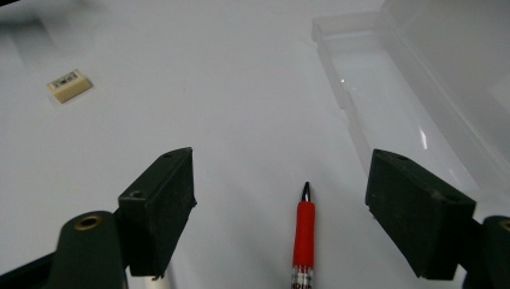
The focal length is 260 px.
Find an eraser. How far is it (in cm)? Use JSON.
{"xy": [70, 86], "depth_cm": 25.7}
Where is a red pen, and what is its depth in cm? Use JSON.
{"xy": [304, 231], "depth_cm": 15.6}
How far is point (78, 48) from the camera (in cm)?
31.9
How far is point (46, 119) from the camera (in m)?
0.246
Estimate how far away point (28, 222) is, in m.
0.184
